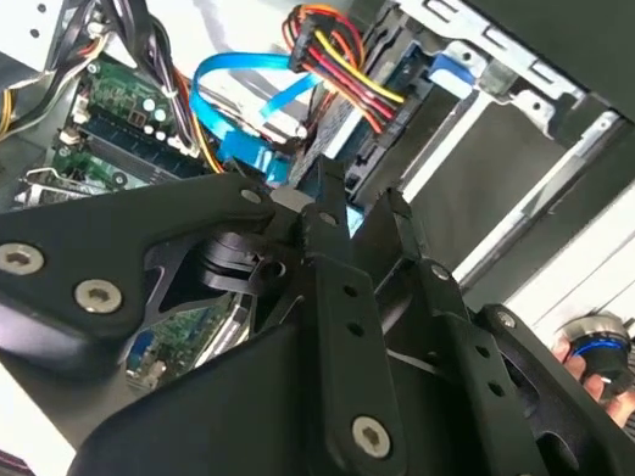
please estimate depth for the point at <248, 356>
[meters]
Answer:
0.079 m.
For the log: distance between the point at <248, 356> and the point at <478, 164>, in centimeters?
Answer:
25.0 cm.
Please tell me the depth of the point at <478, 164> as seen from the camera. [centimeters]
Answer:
29.5 cm.
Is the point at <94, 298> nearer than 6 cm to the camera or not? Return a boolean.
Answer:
False
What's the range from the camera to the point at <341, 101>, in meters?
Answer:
0.249 m.
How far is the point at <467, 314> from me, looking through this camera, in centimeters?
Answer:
11.5 cm.
